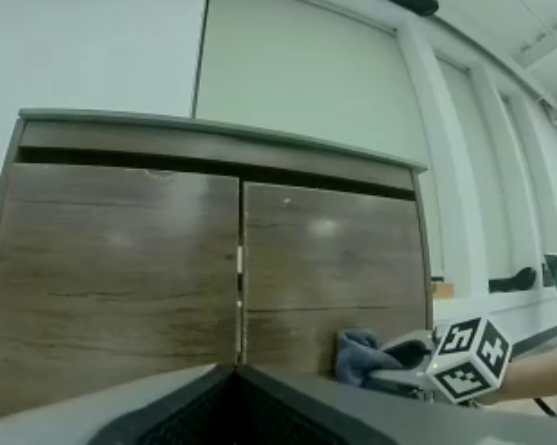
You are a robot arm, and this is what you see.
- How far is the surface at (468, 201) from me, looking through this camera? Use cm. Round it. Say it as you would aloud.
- One hundred fifty centimetres
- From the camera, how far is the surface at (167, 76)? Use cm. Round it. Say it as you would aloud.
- Ninety-nine centimetres
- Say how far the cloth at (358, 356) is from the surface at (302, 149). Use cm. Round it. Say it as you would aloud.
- Thirty-five centimetres
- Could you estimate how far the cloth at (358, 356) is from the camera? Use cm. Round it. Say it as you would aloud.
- Thirty-nine centimetres
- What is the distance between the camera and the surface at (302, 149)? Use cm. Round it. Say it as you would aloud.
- Forty-seven centimetres
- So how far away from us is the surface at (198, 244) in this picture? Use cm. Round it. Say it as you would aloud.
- Thirty-seven centimetres
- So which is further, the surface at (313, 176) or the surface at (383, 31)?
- The surface at (383, 31)
